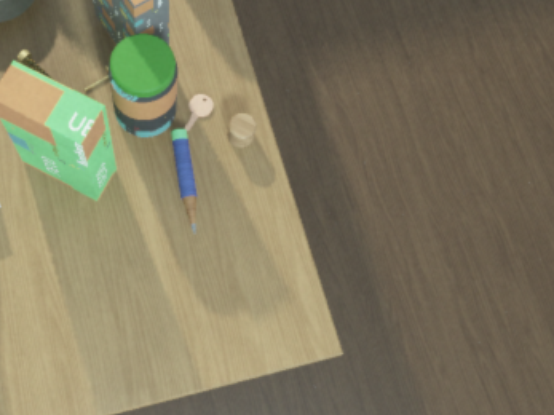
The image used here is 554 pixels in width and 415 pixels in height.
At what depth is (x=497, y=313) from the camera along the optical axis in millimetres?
1673

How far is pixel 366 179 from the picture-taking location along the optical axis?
5.601 ft

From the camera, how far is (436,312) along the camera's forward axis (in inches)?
65.26

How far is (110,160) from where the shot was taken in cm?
79.4

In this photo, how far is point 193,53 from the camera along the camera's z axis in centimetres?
88.7

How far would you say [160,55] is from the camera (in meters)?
0.75
